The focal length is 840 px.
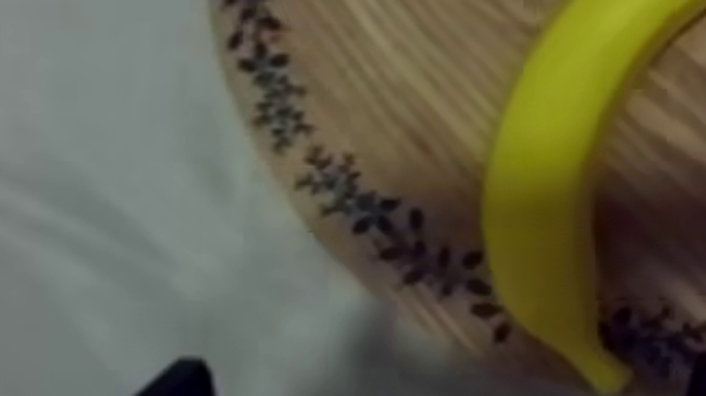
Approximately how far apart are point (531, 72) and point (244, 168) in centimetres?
13.4

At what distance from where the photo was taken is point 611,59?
266 mm

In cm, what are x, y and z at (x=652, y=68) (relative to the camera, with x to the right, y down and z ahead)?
(10.1, -4.3, 26.9)

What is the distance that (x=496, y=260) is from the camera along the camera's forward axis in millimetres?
287

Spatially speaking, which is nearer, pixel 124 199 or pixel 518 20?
pixel 518 20

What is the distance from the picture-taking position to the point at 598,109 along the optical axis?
10.64 inches

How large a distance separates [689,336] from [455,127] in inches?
4.45

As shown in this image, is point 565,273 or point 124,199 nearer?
point 565,273

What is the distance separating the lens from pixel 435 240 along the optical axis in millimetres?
311

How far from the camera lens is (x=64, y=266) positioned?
1.373ft

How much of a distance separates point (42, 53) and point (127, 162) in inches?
3.04

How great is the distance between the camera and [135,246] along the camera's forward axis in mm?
392

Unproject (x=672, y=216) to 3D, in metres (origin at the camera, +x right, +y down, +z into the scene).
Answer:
(0.109, 0.007, 0.274)

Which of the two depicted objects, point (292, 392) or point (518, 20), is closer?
point (518, 20)

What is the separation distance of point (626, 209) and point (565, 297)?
0.037m

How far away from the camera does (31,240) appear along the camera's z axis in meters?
0.427

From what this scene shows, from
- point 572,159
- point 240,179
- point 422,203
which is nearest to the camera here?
point 572,159

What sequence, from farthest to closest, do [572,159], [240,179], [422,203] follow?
[240,179] → [422,203] → [572,159]

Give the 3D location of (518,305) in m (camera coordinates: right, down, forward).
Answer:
(0.057, 0.037, 0.286)

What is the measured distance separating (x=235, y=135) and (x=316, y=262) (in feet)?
0.207

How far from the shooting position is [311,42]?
323 millimetres

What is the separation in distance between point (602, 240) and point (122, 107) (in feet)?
0.737

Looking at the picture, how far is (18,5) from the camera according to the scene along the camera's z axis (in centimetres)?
40.2
